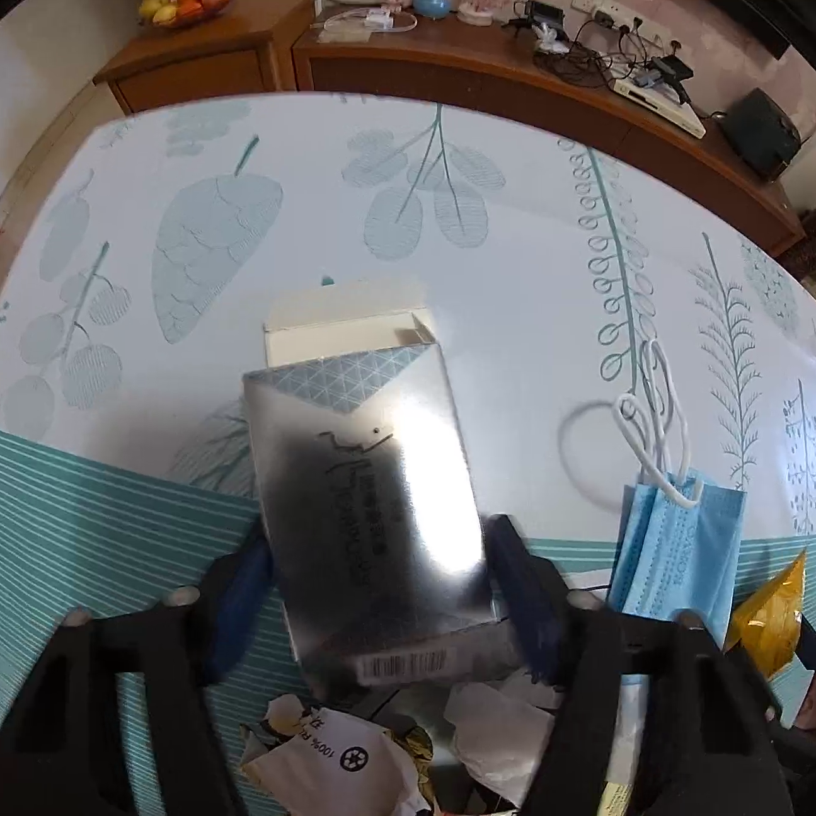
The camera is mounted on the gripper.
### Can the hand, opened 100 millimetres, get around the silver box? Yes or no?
yes

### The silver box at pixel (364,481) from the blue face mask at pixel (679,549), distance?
122 millimetres

